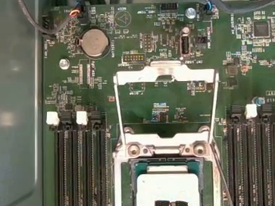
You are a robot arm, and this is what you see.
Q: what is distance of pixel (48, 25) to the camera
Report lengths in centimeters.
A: 22cm
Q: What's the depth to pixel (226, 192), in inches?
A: 8in
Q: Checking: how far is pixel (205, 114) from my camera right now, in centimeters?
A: 22cm
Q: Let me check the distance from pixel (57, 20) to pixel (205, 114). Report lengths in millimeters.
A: 131mm
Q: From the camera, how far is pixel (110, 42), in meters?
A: 0.22m
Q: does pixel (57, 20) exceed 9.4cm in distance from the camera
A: Yes
